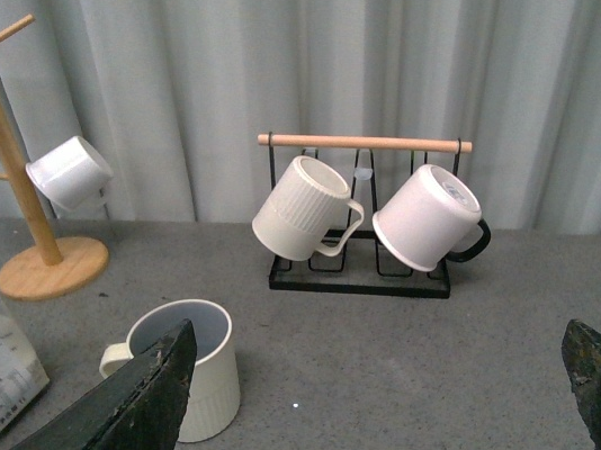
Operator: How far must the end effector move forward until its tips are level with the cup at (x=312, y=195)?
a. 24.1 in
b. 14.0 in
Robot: b. 14.0 in
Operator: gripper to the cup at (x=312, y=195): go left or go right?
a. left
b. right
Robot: a. left
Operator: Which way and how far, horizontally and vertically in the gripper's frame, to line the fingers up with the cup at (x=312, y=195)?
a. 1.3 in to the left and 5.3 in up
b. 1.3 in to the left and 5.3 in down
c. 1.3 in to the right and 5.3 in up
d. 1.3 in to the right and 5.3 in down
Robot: b. 1.3 in to the left and 5.3 in down
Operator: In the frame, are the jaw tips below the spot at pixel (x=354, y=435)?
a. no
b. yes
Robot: a. no
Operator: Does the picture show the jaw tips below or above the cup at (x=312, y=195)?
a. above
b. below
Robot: b. below
